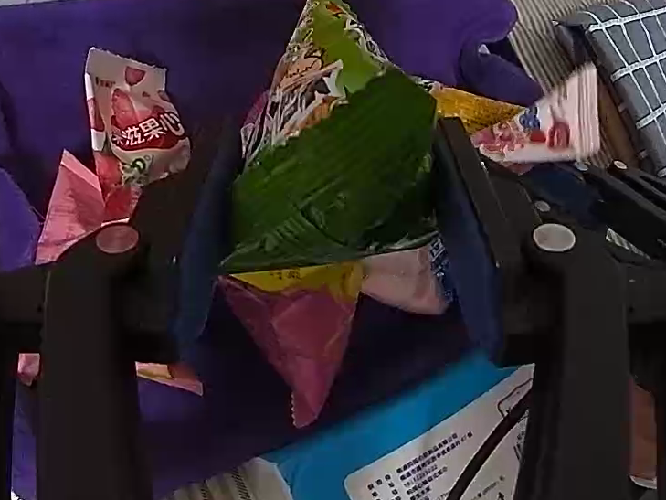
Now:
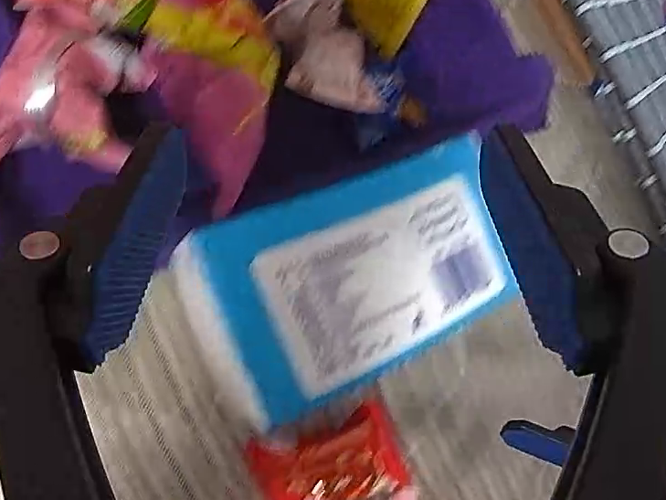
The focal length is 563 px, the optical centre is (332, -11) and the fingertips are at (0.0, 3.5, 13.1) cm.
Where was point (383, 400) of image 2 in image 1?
out of view
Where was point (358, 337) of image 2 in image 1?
out of view
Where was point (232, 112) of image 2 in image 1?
[313, 326]
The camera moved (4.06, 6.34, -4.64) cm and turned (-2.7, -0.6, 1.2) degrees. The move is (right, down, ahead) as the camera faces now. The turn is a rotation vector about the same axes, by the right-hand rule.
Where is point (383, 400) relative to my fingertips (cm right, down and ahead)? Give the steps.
Same point in image 1: out of view, so can't triangulate
Estimated depth ≈ 23.4 cm
Right of the camera ≈ 2.6 cm
Down from the camera ≈ 21.3 cm
From the fingertips = (right, down, depth) − fingertips = (2.6, 21.3, 23.4) − (0.0, 3.5, 13.1) = (2.6, 17.8, 10.3) cm
Is that point where the fingertips would close? no
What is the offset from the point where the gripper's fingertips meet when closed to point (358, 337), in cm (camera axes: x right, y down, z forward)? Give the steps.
Same point in image 1: out of view, so can't triangulate
Estimated depth ≈ 19.8 cm
Right of the camera ≈ 1.1 cm
Down from the camera ≈ 14.2 cm
From the fingertips = (right, down, depth) − fingertips = (1.1, 14.2, 19.8) − (0.0, 3.5, 13.1) = (1.1, 10.7, 6.7) cm
Is that point where the fingertips would close? no
